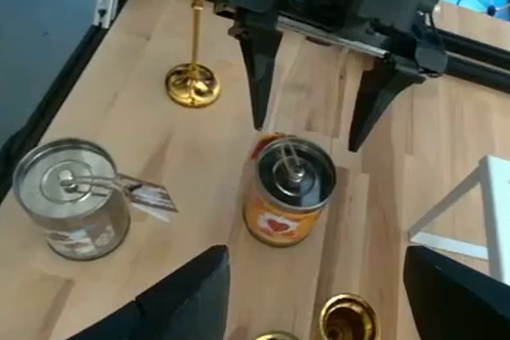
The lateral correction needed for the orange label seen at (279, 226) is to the left.
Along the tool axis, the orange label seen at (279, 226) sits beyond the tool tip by 259 mm.
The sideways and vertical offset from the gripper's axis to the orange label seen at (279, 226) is 17 mm to the left and 116 mm down.
